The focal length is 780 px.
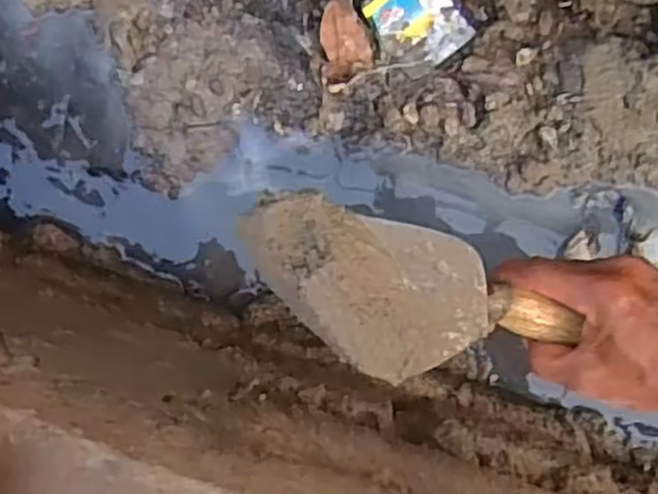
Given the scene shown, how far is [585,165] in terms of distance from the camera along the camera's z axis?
717mm

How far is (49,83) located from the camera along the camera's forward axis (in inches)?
29.77

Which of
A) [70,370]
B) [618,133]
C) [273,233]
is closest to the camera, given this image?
[273,233]

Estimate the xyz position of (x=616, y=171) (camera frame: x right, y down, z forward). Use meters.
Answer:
(0.262, -0.069, 0.716)

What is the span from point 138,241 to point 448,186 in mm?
308

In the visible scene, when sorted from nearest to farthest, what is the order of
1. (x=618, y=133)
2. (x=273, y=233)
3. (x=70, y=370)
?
(x=273, y=233) → (x=70, y=370) → (x=618, y=133)

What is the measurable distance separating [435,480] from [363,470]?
0.165ft

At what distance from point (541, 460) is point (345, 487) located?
0.204 m

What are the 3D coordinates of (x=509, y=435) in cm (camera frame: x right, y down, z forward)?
(14.2, 14.8, 61.5)

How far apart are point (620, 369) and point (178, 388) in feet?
0.882

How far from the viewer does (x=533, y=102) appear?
0.710m

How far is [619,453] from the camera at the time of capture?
2.398 ft

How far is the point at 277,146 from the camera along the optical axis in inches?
29.49

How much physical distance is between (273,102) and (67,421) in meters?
0.405

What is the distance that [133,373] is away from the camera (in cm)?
50.1

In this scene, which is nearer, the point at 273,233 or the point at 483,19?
the point at 273,233

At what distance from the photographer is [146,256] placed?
0.770 m

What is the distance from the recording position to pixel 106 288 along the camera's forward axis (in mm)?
683

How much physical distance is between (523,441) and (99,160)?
46.9 centimetres

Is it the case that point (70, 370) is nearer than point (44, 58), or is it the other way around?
point (70, 370)

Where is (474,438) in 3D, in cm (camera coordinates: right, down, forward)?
(10.9, 14.4, 58.8)

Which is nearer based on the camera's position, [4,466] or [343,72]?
[4,466]

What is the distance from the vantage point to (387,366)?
1.341 feet
